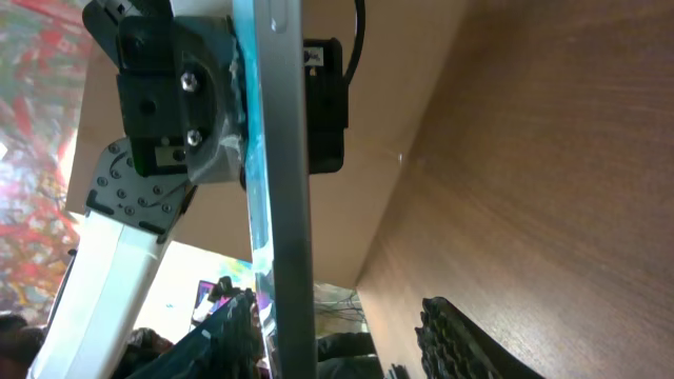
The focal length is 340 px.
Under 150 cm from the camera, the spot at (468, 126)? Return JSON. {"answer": true}
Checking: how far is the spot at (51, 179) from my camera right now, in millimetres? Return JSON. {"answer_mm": 2097}
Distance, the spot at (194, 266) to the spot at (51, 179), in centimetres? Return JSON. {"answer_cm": 102.7}
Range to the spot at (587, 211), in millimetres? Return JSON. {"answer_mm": 360}
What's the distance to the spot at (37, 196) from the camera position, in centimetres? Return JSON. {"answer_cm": 211.1}
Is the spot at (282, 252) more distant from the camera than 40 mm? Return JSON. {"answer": true}
